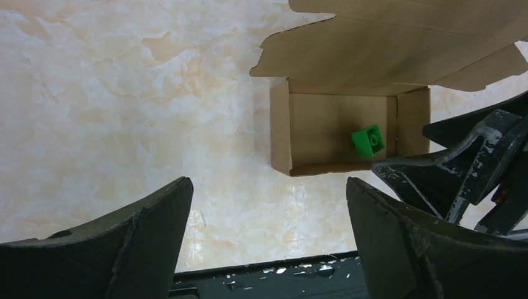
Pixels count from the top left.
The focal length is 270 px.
Query: Suppose the small green cube located at [367, 138] moved straight down the image without any sideways drift. Would it end up in the left half of the frame?
Result: no
Query: Hit the small green cube located at [367, 138] sideways toward the nearest side edge of the frame. Which way is that, left or right?
Result: right
Query: From the middle of the image, which direction, right or left, should a sideways sweep go so that it meets the box located at [360, 61] on its way to the border?
Result: right
